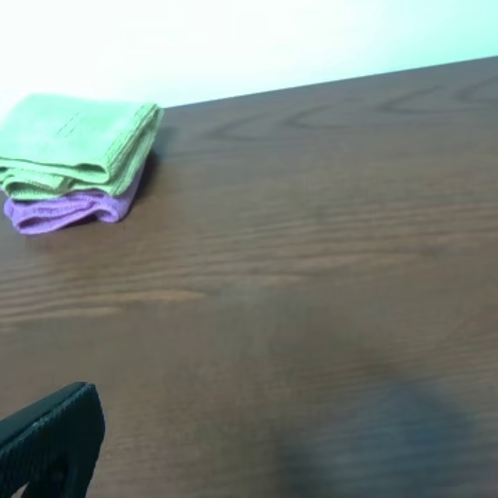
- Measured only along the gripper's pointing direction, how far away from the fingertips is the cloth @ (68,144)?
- About 321 millimeters.
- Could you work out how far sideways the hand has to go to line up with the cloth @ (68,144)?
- Left: 207 millimeters.
